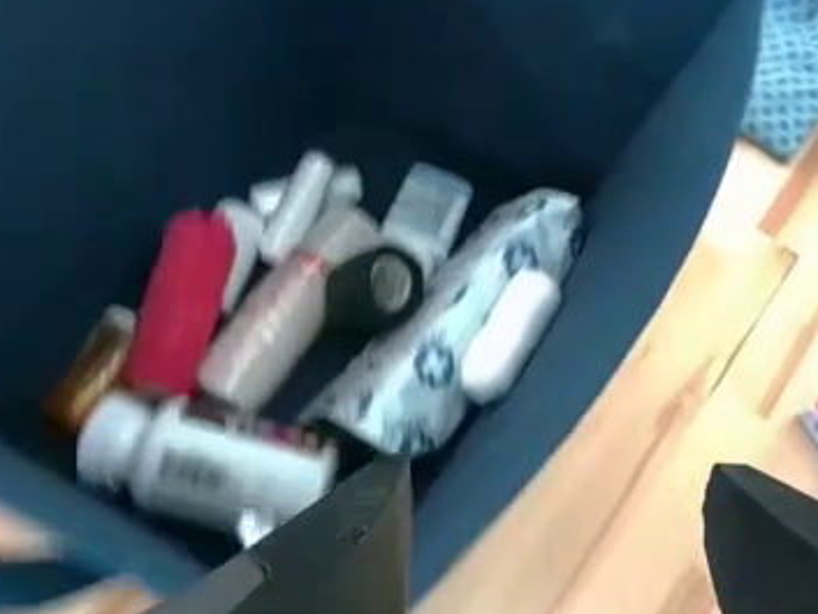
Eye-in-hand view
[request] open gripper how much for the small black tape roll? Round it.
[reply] approx. 6 cm
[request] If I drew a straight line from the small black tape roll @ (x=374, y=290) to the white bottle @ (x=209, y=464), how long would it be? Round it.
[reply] approx. 14 cm
